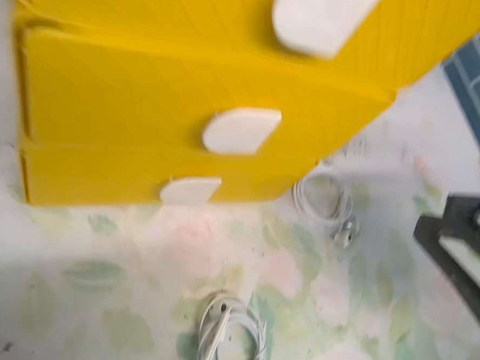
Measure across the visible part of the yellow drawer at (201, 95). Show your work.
Actual size ≈ 17.8 cm
Endpoints: (21, 84), (386, 107)
Apparent size = √((386 − 21)² + (107 − 84)²) = 366 px
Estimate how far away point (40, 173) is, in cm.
19.2
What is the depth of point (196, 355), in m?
0.245
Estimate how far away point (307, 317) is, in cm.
29.8
